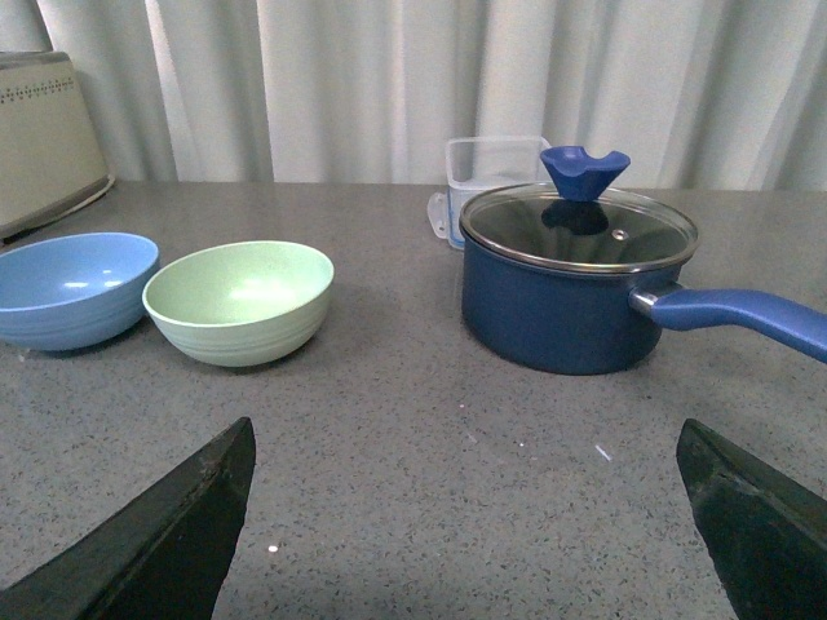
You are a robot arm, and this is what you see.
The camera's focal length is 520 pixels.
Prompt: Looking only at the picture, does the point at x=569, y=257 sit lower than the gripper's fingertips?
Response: No.

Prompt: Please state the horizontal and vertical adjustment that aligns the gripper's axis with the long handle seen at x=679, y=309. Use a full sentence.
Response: Aligning the claw with the long handle seen at x=679, y=309 in the gripper's frame takes 143 mm right and 74 mm down.

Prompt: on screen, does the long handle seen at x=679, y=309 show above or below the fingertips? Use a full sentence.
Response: The long handle seen at x=679, y=309 appears above the fingertips in the picture.

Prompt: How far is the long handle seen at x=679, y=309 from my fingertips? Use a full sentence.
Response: The gap between the jaw tips and the long handle seen at x=679, y=309 is about 242 mm.

